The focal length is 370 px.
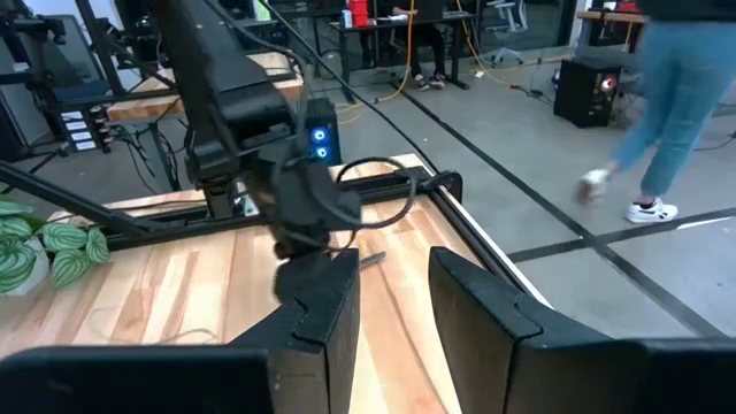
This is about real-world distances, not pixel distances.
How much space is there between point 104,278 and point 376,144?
2.671 metres

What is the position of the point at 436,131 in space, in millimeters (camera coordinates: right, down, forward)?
(624, -645, 3318)

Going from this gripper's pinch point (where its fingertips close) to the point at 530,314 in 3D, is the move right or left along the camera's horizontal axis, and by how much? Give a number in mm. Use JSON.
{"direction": "right", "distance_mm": 20}

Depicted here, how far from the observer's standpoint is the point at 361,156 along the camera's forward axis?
2.913m

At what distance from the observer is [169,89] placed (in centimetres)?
159.1

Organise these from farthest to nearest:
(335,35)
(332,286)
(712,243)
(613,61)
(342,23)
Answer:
1. (335,35)
2. (342,23)
3. (613,61)
4. (712,243)
5. (332,286)

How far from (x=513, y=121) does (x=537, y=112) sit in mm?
362

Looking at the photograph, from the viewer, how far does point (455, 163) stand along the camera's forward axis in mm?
2739

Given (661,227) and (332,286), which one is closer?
(332,286)

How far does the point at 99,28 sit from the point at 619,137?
11.063ft

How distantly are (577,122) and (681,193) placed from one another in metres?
1.203

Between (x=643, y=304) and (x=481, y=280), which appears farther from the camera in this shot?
(x=643, y=304)

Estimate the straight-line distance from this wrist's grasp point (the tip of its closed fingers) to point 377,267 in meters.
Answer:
0.436

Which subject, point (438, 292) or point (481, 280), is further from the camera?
point (438, 292)

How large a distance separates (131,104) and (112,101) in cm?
10.2

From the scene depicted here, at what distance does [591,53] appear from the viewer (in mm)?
3229

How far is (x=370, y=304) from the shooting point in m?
0.479

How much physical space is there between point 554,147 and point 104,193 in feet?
10.608

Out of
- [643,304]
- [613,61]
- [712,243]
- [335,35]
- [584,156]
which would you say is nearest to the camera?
[643,304]

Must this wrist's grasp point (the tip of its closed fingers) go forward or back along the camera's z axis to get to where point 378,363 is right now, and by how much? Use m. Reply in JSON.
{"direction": "forward", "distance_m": 0.295}

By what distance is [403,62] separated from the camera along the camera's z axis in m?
4.727

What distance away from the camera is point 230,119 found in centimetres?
35.6

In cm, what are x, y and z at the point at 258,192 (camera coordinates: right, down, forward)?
(-10.3, -1.2, 36.1)

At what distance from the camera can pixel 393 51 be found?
469.0 centimetres

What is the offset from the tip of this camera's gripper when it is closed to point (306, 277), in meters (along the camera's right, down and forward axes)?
(-0.071, 0.056, 0.277)

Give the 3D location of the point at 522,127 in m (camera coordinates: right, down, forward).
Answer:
(1.373, -0.679, 3.273)

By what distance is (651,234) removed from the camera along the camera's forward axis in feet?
6.189
